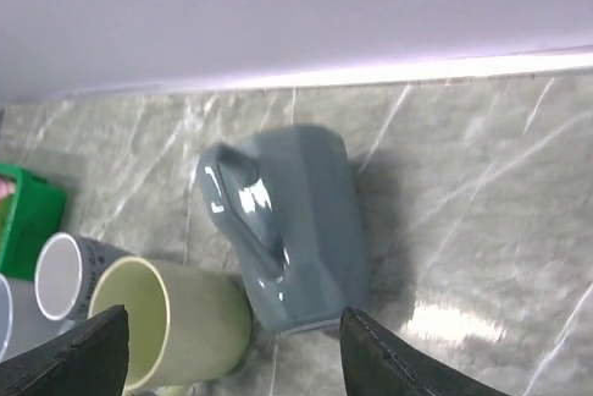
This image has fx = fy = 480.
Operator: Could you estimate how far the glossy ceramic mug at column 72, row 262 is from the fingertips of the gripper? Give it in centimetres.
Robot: About 28.3 centimeters straight-line.
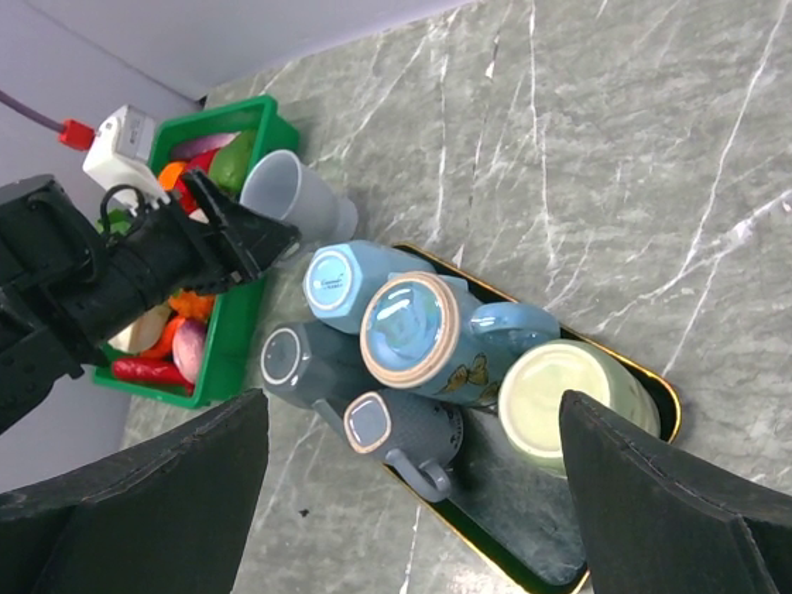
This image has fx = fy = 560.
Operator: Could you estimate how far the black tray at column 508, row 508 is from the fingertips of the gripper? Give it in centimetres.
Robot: About 31.8 centimeters straight-line.
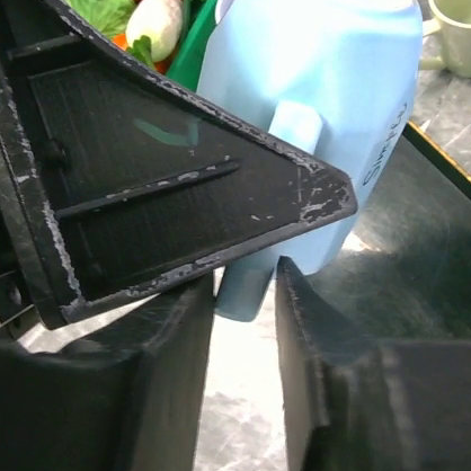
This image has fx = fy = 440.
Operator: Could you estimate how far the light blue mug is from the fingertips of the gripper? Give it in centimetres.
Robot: About 7.0 centimeters straight-line.
